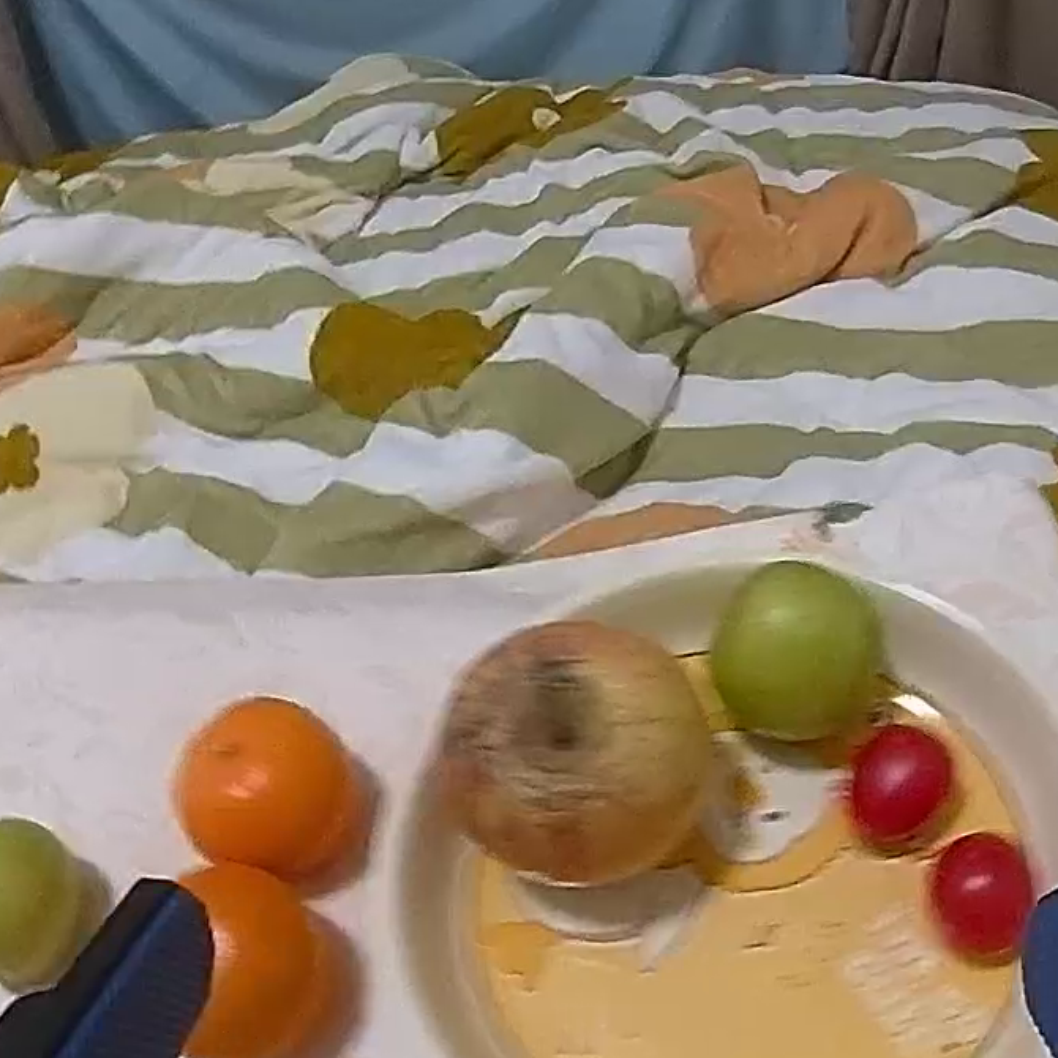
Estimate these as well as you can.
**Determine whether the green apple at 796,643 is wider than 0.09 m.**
No

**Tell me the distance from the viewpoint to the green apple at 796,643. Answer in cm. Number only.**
26.3

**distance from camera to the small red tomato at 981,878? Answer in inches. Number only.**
9.2

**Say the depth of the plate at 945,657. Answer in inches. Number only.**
11.2

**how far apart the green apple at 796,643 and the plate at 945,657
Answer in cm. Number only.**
5.6

